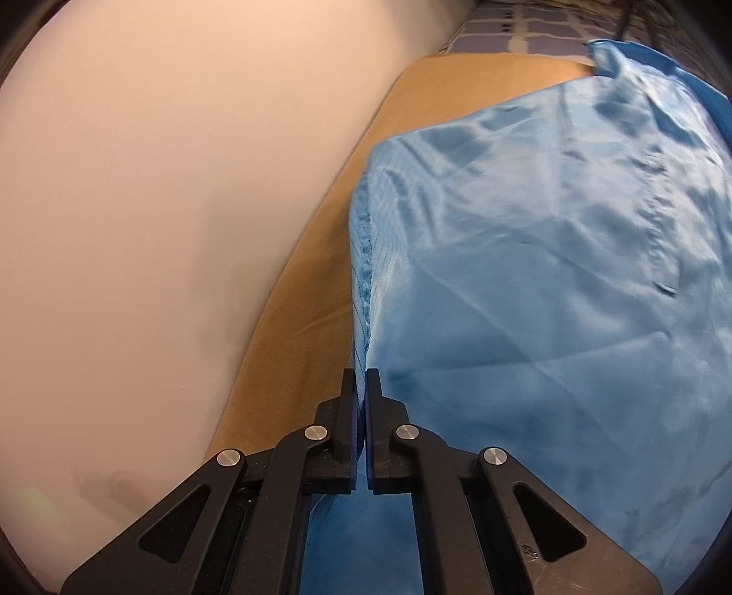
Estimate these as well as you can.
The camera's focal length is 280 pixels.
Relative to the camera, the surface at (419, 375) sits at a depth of 16.0 cm.
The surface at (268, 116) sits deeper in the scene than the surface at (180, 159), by 5.2 cm.
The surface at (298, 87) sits 22.6 cm from the camera.
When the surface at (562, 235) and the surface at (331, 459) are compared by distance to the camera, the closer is the surface at (331, 459).
